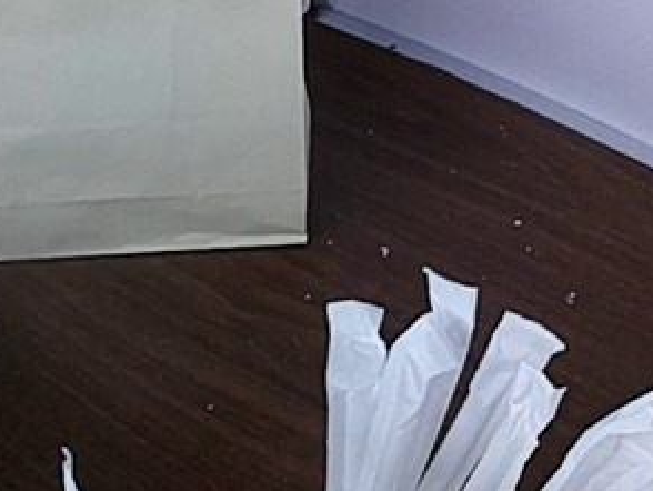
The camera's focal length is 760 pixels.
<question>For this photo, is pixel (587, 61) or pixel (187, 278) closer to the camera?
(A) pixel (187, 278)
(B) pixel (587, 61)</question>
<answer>(A) pixel (187, 278)</answer>
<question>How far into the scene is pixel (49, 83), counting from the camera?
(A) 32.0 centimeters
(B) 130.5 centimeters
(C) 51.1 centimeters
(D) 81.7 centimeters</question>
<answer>(A) 32.0 centimeters</answer>
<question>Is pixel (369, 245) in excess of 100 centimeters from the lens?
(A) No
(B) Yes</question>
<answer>(A) No</answer>
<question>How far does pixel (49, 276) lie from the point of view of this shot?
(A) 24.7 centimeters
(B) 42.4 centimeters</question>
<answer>(B) 42.4 centimeters</answer>
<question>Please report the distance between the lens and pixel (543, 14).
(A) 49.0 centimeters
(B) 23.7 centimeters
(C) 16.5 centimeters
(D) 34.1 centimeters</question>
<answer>(A) 49.0 centimeters</answer>
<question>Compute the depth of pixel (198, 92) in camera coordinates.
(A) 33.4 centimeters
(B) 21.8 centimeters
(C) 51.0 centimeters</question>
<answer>(A) 33.4 centimeters</answer>
